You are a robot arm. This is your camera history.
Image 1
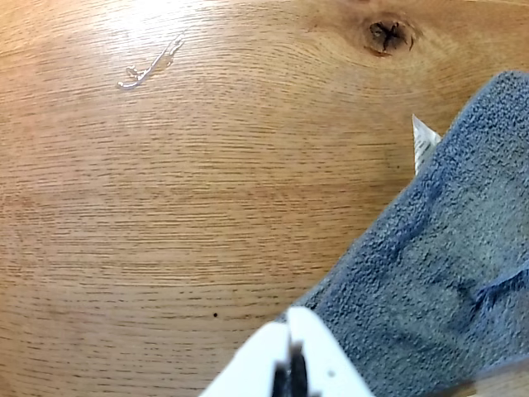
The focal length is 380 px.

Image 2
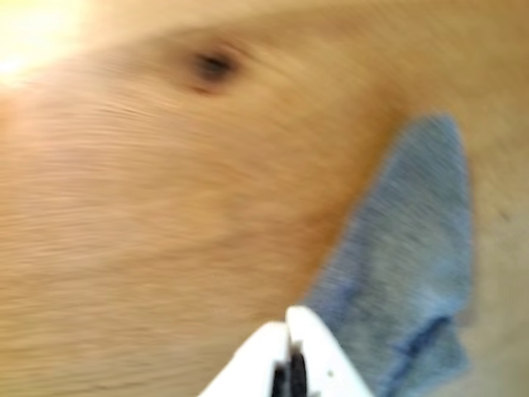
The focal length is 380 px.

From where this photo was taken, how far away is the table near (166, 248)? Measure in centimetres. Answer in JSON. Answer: {"result_cm": 14.4}
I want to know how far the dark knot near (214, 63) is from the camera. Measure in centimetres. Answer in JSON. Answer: {"result_cm": 14.7}
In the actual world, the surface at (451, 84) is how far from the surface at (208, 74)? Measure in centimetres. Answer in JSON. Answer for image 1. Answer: {"result_cm": 10.7}
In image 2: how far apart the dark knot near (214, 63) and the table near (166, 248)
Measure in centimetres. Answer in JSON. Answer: {"result_cm": 7.7}
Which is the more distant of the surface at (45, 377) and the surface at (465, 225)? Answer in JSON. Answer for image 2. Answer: {"result": "surface at (465, 225)"}
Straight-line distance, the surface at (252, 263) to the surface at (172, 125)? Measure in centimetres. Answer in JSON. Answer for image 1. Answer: {"result_cm": 6.0}
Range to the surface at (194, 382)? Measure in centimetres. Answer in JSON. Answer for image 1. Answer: {"result_cm": 11.7}
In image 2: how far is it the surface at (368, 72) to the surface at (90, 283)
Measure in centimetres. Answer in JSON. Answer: {"result_cm": 15.0}
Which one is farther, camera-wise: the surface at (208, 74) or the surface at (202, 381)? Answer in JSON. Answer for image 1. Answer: {"result": "surface at (208, 74)"}
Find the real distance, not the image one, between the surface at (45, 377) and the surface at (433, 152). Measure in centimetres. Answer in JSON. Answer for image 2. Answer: {"result_cm": 21.2}
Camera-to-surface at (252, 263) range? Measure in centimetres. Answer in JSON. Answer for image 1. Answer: {"result_cm": 12.8}
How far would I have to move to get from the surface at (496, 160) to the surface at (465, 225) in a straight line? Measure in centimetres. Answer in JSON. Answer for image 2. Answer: {"result_cm": 4.8}
